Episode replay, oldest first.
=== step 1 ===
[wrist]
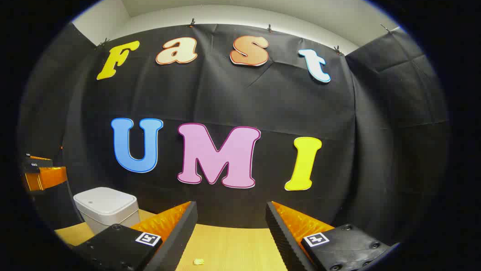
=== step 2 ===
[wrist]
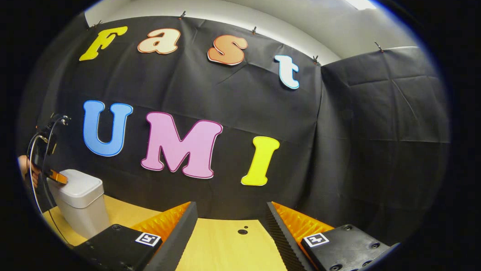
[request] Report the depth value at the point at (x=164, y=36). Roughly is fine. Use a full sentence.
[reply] The z-distance from the camera to the point at (x=164, y=36) is 0.56 m.
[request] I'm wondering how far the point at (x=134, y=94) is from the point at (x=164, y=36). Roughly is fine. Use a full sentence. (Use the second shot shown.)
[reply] Measured point to point, the point at (x=164, y=36) and the point at (x=134, y=94) are 0.42 m apart.
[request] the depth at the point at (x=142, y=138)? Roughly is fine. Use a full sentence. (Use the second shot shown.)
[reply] In camera coordinates, the point at (x=142, y=138) has a depth of 0.55 m.
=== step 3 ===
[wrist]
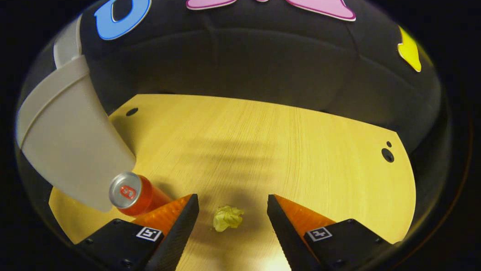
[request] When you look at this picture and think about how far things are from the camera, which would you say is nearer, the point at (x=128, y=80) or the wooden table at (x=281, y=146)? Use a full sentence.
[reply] Weighing the point at (x=128, y=80) against the wooden table at (x=281, y=146) for camera distance, the nearer is the wooden table at (x=281, y=146).
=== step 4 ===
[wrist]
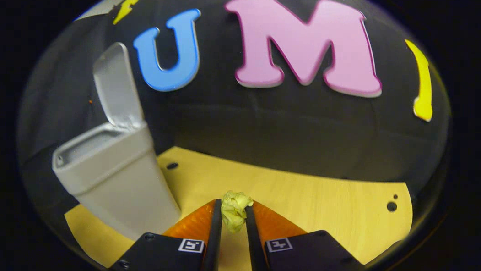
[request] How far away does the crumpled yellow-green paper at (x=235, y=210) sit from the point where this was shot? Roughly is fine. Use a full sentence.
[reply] In camera coordinates, the crumpled yellow-green paper at (x=235, y=210) has a depth of 0.12 m.
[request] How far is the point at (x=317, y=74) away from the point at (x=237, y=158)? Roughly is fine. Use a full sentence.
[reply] From the point at (x=317, y=74) to the point at (x=237, y=158) it is 0.38 m.
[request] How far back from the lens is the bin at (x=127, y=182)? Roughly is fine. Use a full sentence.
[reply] The camera's distance to the bin at (x=127, y=182) comes out to 0.17 m.
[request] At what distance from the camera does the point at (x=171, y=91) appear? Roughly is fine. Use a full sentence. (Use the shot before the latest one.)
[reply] The range from the camera to the point at (x=171, y=91) is 0.44 m.
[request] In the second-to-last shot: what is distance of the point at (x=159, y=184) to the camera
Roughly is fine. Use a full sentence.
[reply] The point at (x=159, y=184) appears at a camera distance of 0.22 m.
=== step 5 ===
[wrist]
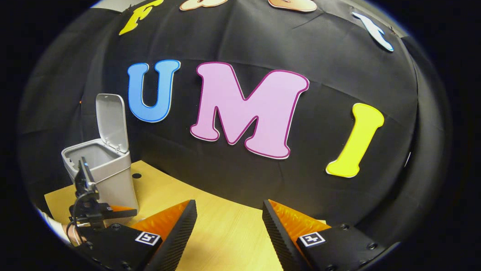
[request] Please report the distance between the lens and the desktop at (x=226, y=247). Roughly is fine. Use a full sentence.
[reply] In this image, the depth of the desktop at (x=226, y=247) is roughly 0.34 m.
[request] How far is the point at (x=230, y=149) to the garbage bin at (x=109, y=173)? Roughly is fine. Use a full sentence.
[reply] The point at (x=230, y=149) and the garbage bin at (x=109, y=173) sit about 0.39 m from each other.
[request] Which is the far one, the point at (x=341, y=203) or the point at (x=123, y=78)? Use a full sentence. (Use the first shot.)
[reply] When the point at (x=341, y=203) and the point at (x=123, y=78) are compared by camera distance, the farther is the point at (x=341, y=203).
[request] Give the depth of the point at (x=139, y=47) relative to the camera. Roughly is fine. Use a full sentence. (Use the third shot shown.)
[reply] The estimated depth of the point at (x=139, y=47) from the camera is 0.28 m.
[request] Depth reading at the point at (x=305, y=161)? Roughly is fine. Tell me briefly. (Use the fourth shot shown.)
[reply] The point at (x=305, y=161) sits 0.40 m from the camera.
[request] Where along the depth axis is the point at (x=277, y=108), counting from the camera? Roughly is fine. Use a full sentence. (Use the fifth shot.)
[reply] The camera's distance to the point at (x=277, y=108) comes out to 0.40 m.
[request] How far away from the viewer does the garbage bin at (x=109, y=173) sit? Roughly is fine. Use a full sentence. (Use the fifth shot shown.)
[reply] The z-distance from the camera to the garbage bin at (x=109, y=173) is 0.25 m.
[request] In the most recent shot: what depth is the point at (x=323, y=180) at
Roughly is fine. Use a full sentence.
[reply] The point at (x=323, y=180) has a depth from the camera of 0.44 m.
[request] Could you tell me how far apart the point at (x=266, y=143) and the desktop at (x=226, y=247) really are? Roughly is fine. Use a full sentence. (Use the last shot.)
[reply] The direct distance between the point at (x=266, y=143) and the desktop at (x=226, y=247) works out to 0.41 m.
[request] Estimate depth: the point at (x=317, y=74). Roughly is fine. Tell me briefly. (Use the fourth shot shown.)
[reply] The point at (x=317, y=74) sits 0.26 m from the camera.
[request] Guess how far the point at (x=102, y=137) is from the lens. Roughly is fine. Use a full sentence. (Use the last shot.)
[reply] Measured from the camera, the point at (x=102, y=137) is 0.36 m away.
